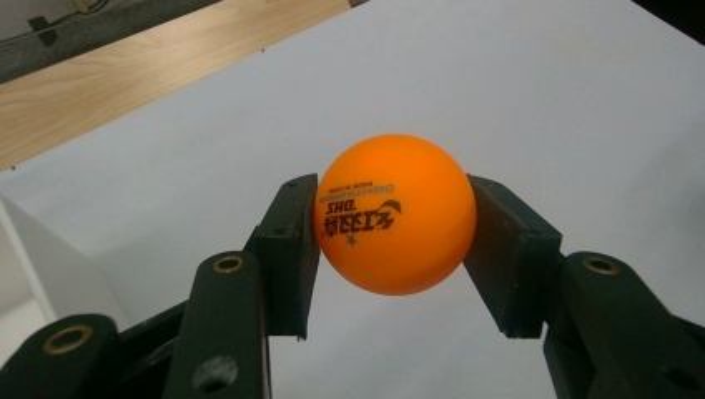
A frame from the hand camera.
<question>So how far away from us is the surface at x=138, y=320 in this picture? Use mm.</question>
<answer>212 mm.</answer>
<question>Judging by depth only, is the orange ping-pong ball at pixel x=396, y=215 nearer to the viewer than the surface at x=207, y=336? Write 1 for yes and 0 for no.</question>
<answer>0</answer>
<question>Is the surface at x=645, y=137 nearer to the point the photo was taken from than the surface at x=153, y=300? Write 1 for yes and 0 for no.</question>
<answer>0</answer>
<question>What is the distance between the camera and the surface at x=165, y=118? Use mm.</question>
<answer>277 mm.</answer>
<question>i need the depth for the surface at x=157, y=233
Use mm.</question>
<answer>237 mm.</answer>
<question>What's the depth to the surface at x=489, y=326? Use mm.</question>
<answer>231 mm.</answer>
